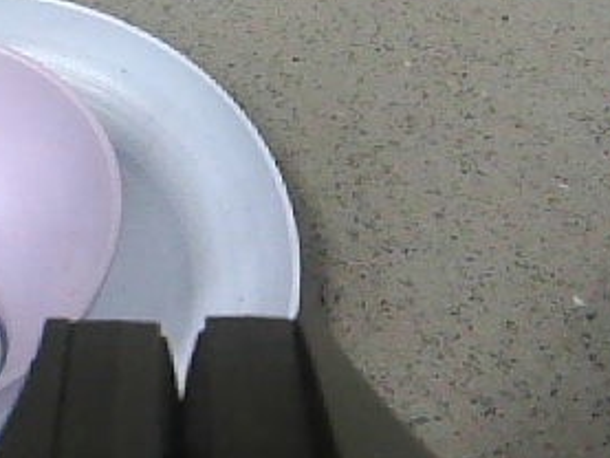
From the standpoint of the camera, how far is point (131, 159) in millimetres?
384

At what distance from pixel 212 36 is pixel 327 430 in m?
0.36

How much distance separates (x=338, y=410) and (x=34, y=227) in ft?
0.87

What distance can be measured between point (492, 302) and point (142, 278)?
0.12m

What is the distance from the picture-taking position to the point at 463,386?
36.4cm

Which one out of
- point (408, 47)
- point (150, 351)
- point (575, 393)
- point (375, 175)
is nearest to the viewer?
point (150, 351)

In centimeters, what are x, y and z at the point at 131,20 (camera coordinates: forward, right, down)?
(43.7, -7.1, -8.5)

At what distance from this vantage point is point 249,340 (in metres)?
0.11

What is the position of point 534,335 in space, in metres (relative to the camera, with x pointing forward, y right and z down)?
(0.381, 0.075, 0.034)

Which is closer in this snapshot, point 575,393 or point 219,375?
point 219,375

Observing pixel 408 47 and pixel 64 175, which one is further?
pixel 408 47

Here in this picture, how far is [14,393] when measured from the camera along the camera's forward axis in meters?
0.28

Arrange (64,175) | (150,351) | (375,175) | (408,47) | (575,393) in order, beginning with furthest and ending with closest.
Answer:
(408,47), (375,175), (575,393), (64,175), (150,351)

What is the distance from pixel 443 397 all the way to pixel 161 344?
0.26 meters

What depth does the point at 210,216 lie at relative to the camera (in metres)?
0.37

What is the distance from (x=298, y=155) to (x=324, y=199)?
22 mm

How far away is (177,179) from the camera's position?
0.38m

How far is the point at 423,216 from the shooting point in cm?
40.1

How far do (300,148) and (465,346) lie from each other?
0.308ft

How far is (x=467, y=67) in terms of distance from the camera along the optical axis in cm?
45.2

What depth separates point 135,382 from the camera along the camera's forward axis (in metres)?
0.10

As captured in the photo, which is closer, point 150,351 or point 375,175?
point 150,351

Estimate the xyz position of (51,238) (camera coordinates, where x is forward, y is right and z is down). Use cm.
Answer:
(34.2, -8.0, 0.4)
